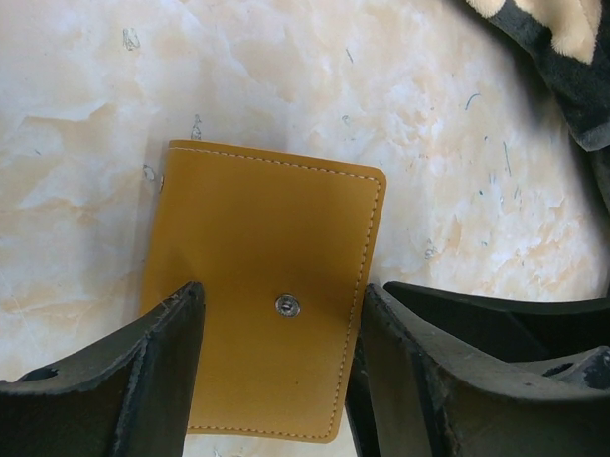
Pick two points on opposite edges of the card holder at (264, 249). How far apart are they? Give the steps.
Actual span: about 10.6 cm
Edges: (225, 434), (279, 153)
Span in the image = sqrt((279 - 225)^2 + (434 - 153)^2) = 286 px
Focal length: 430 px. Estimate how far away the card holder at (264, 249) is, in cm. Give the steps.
Depth = focal length * actual span / span in the image = 430 * 10.6 / 286 = 15.9 cm
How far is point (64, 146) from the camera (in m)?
0.141
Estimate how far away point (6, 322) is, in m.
0.134
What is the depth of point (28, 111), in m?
0.135
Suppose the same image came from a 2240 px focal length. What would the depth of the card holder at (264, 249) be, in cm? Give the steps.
Depth = focal length * actual span / span in the image = 2240 * 10.6 / 286 = 83.0 cm
